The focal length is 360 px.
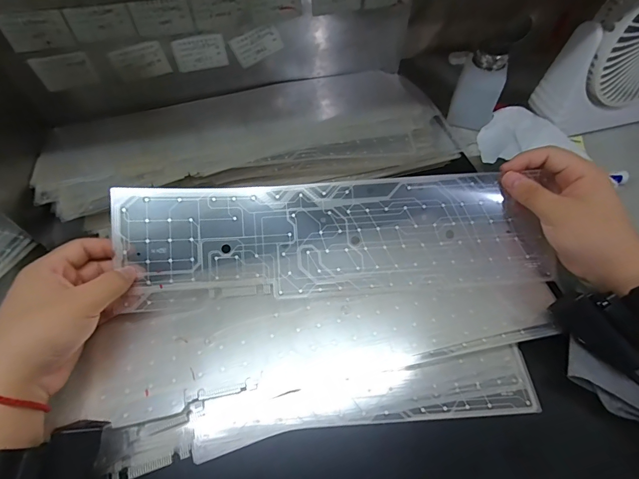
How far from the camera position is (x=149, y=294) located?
32.2cm

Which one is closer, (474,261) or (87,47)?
(474,261)

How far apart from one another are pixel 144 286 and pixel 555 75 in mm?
527

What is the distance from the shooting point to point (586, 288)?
0.350 meters

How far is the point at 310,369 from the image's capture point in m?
0.307

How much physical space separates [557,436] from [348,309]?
0.640 ft

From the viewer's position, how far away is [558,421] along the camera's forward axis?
291 millimetres

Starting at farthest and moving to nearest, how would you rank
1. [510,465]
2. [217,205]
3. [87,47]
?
[87,47] → [217,205] → [510,465]

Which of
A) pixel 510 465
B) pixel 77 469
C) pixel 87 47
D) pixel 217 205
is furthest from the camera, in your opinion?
pixel 87 47

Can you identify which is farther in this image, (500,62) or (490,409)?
(500,62)

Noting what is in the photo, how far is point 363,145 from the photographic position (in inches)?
15.84

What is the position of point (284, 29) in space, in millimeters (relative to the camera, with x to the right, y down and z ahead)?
(-43, -258, 437)

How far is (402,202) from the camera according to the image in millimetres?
353

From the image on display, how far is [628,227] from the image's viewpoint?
0.959 feet

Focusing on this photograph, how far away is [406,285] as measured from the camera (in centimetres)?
34.4

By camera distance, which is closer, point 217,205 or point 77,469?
point 77,469

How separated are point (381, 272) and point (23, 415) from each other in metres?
0.302

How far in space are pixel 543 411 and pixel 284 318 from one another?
23.1 centimetres

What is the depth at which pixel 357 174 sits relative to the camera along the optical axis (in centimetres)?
42.8

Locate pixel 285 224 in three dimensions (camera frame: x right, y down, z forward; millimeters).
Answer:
(-34, -15, 351)

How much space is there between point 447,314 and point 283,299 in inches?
6.06

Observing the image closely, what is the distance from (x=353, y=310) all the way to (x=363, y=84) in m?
0.322

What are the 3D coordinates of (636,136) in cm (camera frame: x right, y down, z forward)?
(44.1, -14.3, 49.5)
